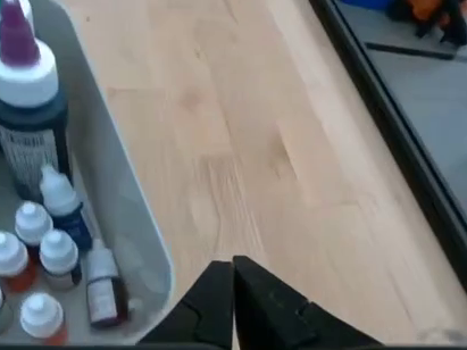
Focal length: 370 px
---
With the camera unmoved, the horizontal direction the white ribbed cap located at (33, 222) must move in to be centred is right.
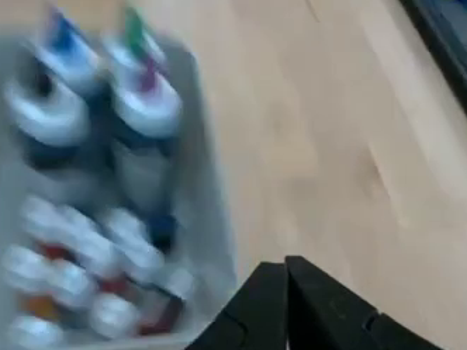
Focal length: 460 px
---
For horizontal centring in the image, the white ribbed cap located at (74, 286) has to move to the right.
